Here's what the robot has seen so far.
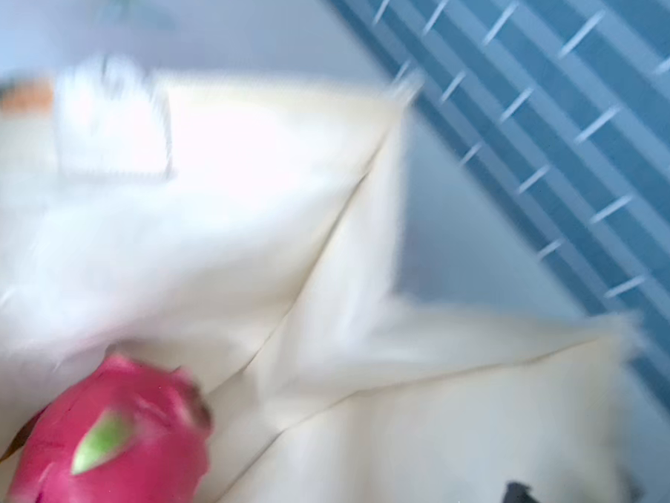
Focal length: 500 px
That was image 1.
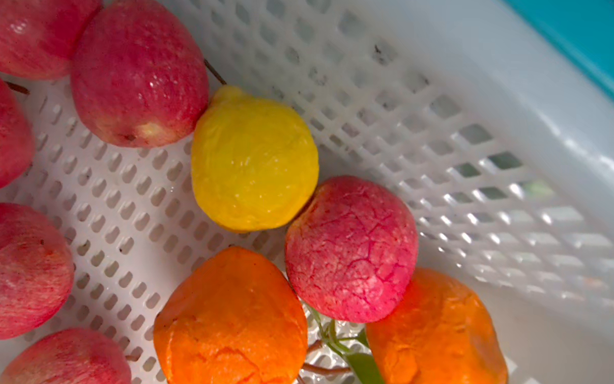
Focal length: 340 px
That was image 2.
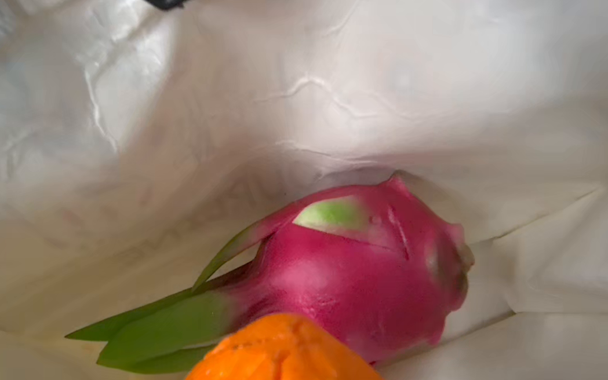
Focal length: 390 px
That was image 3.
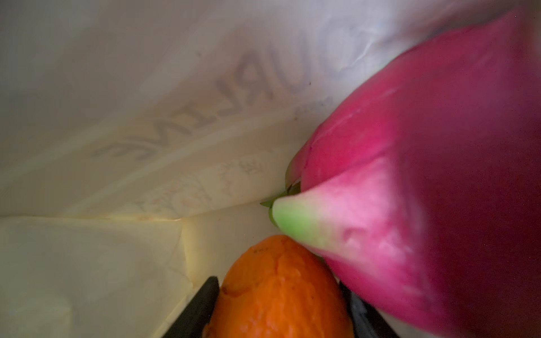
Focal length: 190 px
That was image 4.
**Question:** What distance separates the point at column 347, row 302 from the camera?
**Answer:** Close to 68 mm.

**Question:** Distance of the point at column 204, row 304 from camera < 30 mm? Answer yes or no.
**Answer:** no

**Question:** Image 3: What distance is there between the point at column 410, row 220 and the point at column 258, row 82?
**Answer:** Close to 80 mm.

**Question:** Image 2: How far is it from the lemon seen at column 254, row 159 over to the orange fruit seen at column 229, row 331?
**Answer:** roughly 59 mm

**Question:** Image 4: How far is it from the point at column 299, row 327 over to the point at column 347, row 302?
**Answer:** Around 23 mm, point to point.

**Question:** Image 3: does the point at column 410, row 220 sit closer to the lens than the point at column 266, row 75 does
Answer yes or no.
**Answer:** no

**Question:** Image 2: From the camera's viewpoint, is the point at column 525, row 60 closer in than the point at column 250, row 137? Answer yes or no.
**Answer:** yes

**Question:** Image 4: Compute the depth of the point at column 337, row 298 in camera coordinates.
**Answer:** It's roughly 68 mm from the lens.

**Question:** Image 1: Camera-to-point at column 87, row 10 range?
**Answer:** Roughly 490 mm from the viewpoint.

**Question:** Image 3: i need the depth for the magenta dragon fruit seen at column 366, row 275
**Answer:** Close to 155 mm.

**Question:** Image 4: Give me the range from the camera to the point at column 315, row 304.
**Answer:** I'd estimate 61 mm.

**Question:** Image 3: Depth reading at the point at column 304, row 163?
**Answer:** Roughly 171 mm from the viewpoint.

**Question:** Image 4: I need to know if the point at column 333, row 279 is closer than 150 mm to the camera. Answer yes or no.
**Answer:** yes

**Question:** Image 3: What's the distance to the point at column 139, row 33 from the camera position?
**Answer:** The point at column 139, row 33 sits about 108 mm away.

